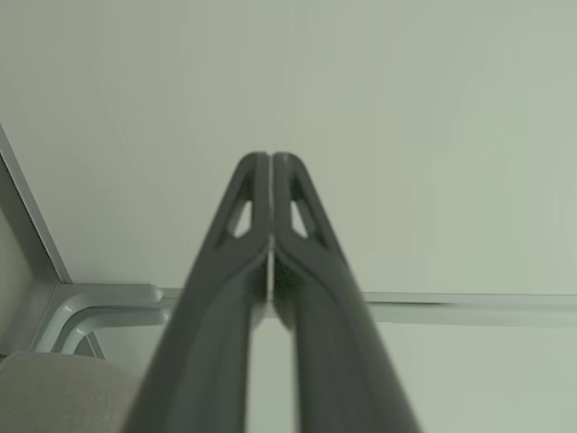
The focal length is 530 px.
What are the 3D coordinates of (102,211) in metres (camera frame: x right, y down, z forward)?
(-0.279, -0.008, 0.784)

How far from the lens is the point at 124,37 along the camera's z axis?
1.916 feet

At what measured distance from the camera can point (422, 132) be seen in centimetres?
66.3

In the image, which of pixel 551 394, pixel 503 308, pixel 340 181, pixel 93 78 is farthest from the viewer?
pixel 551 394

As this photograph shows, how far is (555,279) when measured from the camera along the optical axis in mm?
841

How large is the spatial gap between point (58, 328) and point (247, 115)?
1.723ft

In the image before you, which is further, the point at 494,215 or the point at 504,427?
the point at 504,427

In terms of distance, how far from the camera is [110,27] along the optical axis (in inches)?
22.68

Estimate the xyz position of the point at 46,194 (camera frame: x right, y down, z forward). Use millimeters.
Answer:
(-360, -32, 767)

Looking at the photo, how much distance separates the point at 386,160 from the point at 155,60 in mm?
321

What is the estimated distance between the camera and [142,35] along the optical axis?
1.908 ft

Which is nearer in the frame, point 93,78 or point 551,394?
point 93,78

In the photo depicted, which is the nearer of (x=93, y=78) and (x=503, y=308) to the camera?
(x=93, y=78)

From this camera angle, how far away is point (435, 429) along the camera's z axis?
3.732 ft

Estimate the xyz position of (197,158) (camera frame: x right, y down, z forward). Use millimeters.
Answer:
(-122, -78, 707)

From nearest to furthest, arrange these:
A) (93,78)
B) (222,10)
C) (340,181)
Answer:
(222,10), (93,78), (340,181)

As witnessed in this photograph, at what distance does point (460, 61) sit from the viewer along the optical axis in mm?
588

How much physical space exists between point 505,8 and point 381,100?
0.548ft

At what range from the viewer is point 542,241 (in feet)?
2.577

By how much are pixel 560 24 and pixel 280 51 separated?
299 mm

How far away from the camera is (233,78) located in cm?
62.0

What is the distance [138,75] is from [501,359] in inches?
30.60

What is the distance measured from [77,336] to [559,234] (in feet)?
2.578
